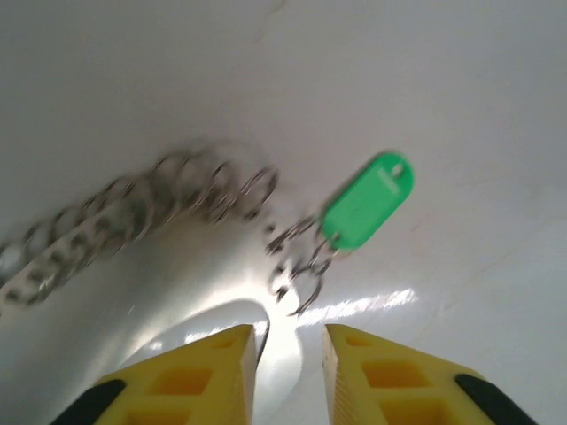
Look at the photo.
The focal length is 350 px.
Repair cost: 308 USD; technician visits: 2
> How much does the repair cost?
The repair costs 308 USD.
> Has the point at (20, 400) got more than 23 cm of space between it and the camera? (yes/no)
No.
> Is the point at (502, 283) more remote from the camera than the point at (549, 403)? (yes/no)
No.
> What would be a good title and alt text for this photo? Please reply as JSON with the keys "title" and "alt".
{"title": "Green Tag and Coiled Wire", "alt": "A green plastic tag and a coil of metal wire on a shiny grey surface, with two yellow gripper fingers at the bottom edge."}
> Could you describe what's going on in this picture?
A green plastic tag with a metal ring lies on a shiny, pale grey surface, next to a loose coil of thin metal wire. Two yellow gripper fingers with dark parts reach in from the bottom edge. The surface has bright reflections, and the photo is a bit blurry.
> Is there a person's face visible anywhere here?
No, there is no face in view.
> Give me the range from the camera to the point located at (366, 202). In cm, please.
14.4 cm.
